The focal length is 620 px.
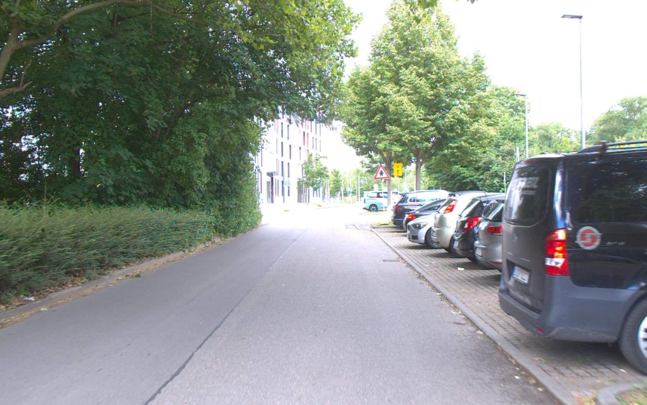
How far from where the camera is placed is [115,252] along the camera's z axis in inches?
465

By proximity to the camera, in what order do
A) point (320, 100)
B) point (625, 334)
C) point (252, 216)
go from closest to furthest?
point (625, 334) < point (320, 100) < point (252, 216)

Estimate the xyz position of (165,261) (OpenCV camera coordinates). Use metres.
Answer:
(-3.61, 1.28, 14.29)

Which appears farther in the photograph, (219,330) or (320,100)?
(320,100)

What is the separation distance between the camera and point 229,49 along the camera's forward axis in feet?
58.0

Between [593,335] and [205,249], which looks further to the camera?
[205,249]

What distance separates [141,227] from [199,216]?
501 centimetres

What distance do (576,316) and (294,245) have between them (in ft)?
47.5

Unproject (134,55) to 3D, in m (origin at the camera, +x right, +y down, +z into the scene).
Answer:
(-4.56, -3.36, 15.03)

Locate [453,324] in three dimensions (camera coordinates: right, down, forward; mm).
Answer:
(1573, 1410, 7491)

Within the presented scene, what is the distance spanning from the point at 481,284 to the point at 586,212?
5.40 metres

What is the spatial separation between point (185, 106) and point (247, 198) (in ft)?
17.2

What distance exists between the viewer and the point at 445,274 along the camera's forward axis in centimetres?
1188

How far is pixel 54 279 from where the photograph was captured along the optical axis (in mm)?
9248

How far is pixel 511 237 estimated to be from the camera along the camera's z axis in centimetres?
636

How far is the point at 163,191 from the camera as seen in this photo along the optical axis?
1831cm

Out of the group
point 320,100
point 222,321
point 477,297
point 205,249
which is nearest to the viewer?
point 222,321

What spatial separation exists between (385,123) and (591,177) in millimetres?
26890

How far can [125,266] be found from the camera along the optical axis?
12155mm

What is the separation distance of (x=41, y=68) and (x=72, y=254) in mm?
8679

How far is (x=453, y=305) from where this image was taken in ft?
28.7

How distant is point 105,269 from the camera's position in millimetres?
11337

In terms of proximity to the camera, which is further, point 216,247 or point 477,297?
point 216,247
